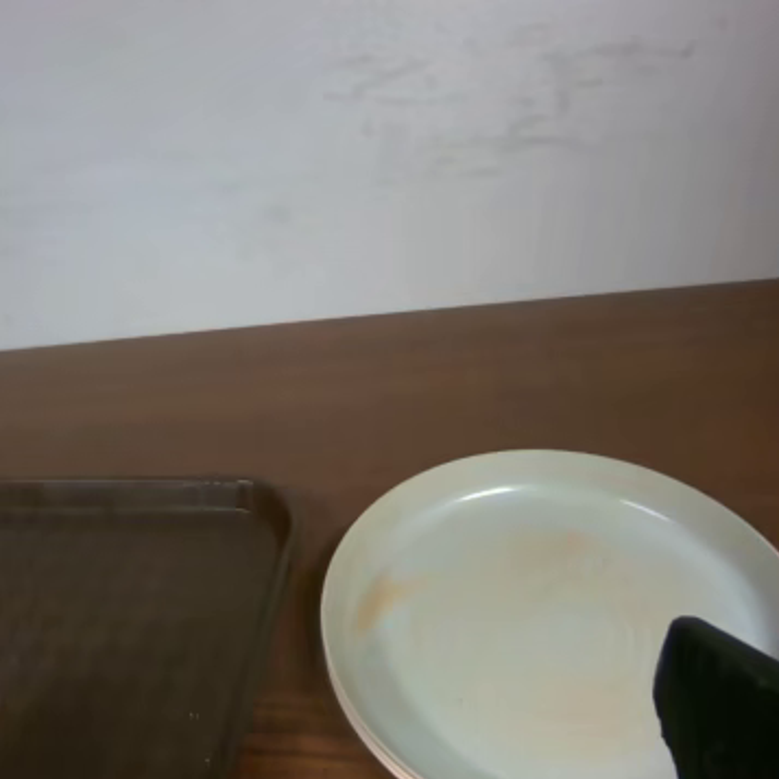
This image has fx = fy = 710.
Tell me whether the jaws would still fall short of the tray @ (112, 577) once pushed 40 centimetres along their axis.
no
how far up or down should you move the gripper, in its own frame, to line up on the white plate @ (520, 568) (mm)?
down 137
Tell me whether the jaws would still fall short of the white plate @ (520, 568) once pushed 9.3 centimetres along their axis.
yes
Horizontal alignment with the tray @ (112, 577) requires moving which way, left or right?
left
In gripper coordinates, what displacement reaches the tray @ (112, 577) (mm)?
left 107, down 168 and forward 219
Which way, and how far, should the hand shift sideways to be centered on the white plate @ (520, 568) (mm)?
right 92
